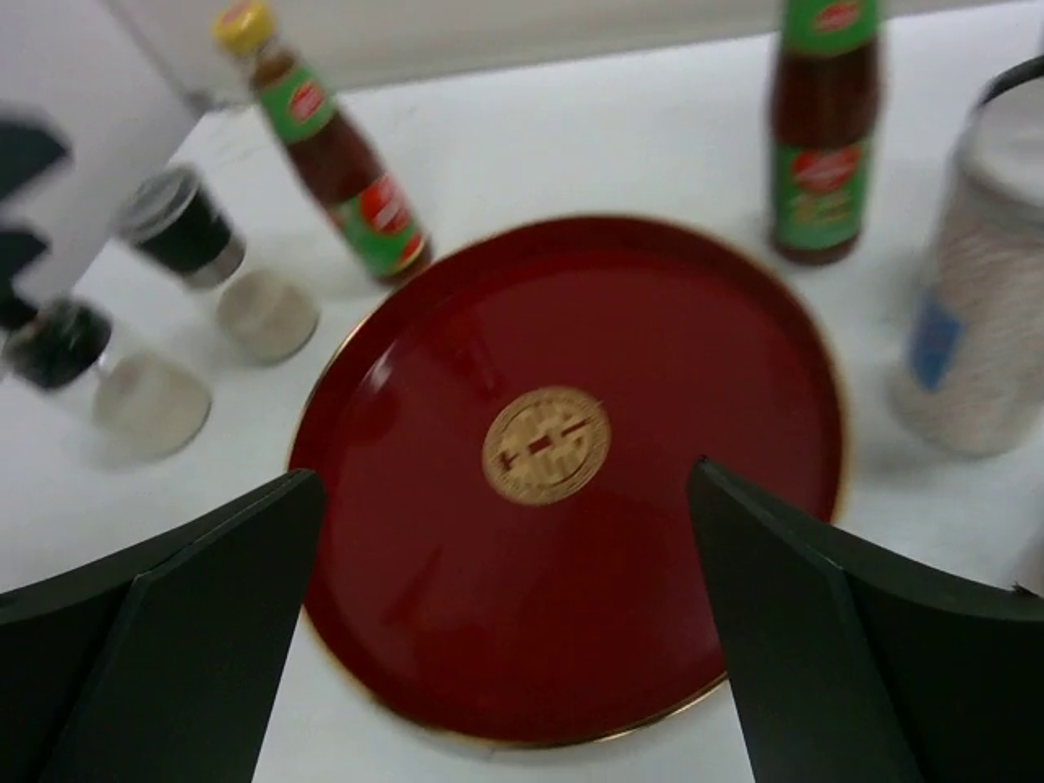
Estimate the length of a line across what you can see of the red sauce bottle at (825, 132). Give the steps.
Physical size ≈ 4.3 cm
Edges: (772, 132), (871, 132)
Size in pixels = 871 − 772 = 99 px
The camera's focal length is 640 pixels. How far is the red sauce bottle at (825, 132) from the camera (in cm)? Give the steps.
Depth = focal length × physical size ÷ size in pixels = 640 × 4.3 ÷ 99 = 27.8 cm
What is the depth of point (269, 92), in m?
0.344
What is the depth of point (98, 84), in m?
0.680
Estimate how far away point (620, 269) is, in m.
0.401
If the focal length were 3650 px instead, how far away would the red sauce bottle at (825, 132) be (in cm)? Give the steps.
Depth = focal length × physical size ÷ size in pixels = 3650 × 4.3 ÷ 99 = 158.5 cm
